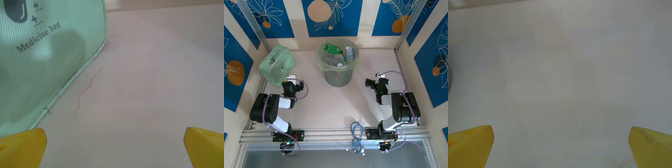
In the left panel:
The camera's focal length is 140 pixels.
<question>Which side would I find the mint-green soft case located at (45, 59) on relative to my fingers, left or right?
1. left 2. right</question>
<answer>1</answer>
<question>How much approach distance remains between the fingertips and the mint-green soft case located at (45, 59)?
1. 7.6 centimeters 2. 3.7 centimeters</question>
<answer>1</answer>
